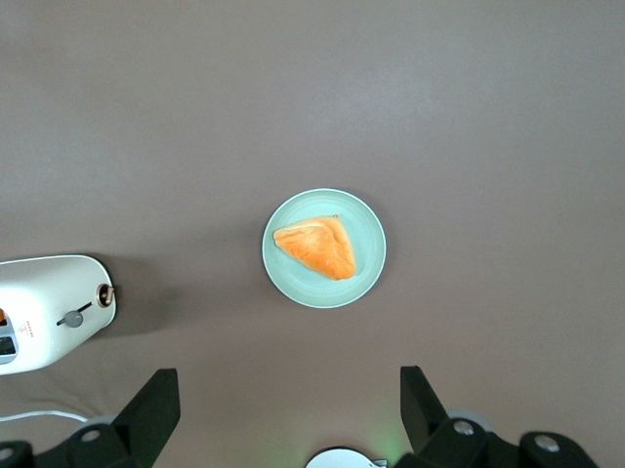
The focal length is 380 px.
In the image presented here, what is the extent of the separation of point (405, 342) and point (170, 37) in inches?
24.78

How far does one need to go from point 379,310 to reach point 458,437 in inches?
22.43

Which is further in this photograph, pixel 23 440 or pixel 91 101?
pixel 23 440

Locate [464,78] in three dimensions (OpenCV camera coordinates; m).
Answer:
(0.227, -0.241, 0.574)

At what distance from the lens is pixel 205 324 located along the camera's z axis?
2.170 feet

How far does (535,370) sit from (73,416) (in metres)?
0.85

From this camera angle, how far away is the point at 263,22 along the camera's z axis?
0.56 m

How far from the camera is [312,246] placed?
0.59 meters

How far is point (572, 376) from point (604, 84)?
497mm

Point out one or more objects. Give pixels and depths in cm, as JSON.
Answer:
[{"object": "toaster", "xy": [49, 292], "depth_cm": 51.2}, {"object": "button", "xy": [69, 319], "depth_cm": 51.3}]

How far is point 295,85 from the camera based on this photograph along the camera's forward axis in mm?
581

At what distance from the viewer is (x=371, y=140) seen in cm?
59.5

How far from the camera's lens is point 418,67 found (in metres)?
0.57

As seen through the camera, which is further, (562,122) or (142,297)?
(142,297)

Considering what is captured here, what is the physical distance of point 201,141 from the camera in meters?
0.60

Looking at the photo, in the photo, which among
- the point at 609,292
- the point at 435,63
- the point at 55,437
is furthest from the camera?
the point at 55,437

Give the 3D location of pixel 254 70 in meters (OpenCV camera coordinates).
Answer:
(-0.096, -0.254, 0.578)

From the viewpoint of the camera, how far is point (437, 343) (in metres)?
0.66
